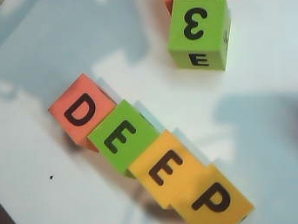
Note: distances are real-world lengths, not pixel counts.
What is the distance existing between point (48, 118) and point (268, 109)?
238 mm

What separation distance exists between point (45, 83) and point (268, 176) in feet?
0.869

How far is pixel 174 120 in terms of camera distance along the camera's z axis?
405mm

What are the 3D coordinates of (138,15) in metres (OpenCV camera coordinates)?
(-0.011, -0.107, 0.446)

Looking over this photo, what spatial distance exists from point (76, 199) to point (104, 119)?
100 millimetres

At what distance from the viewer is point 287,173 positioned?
364 mm

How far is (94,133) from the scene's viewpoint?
0.372m

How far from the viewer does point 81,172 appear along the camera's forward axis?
1.378 ft

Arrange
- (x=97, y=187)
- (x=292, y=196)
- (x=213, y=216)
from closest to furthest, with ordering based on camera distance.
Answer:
(x=213, y=216), (x=292, y=196), (x=97, y=187)

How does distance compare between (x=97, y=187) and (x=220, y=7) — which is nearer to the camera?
(x=220, y=7)

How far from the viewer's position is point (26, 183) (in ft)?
1.433

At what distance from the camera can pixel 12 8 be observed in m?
0.498

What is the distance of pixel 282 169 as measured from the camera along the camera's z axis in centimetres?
36.5

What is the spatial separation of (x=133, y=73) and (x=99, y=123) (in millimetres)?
83

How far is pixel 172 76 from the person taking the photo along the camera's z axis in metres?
0.418

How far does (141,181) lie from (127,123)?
5.6 cm

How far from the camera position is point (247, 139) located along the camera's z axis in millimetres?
381

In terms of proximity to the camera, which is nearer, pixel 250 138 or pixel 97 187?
pixel 250 138

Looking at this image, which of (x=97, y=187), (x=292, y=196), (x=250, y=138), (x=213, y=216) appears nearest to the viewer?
(x=213, y=216)

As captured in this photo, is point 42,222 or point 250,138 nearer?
point 250,138

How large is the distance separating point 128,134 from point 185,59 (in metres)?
0.093

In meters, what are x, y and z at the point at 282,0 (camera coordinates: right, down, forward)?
(0.134, -0.111, 0.404)

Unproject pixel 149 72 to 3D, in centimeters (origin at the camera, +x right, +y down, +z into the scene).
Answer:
(0.0, -4.3, 42.6)
